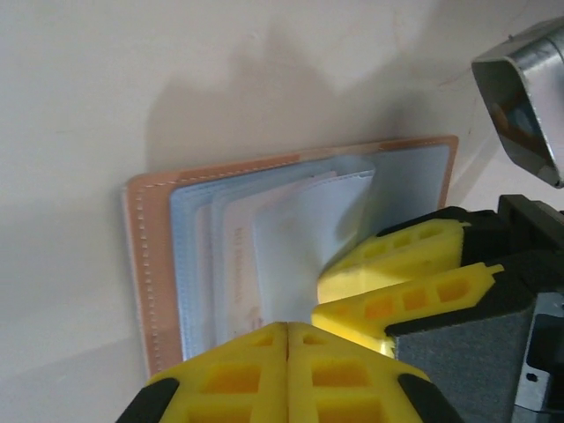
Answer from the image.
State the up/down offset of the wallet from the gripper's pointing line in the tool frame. Up: 1.4 centimetres.
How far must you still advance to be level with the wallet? 2.7 centimetres.
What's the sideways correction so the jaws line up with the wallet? Left: 1.8 centimetres.
